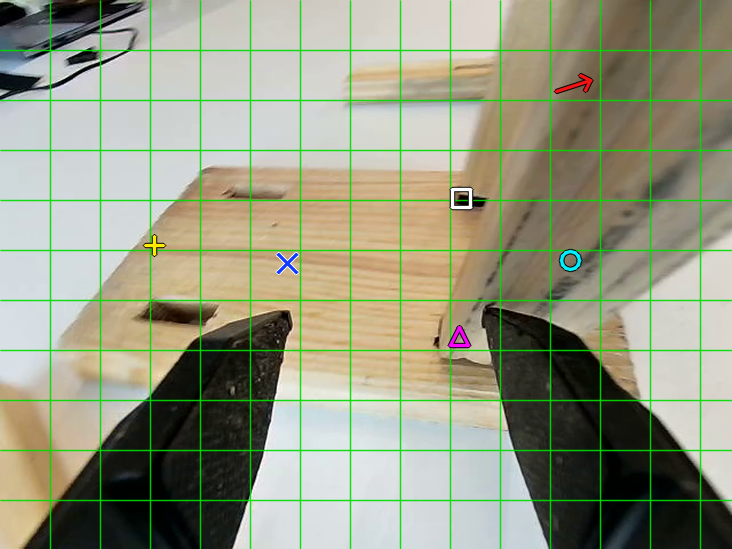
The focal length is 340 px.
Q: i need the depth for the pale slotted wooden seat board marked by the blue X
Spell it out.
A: seventeen centimetres
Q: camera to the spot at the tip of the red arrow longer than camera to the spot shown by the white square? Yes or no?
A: no
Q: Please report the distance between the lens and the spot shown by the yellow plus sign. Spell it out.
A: nineteen centimetres
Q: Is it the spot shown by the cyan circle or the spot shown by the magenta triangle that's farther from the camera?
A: the spot shown by the magenta triangle
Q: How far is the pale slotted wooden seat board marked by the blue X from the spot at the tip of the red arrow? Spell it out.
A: fourteen centimetres
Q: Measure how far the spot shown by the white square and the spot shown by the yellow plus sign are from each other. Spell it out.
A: seventeen centimetres
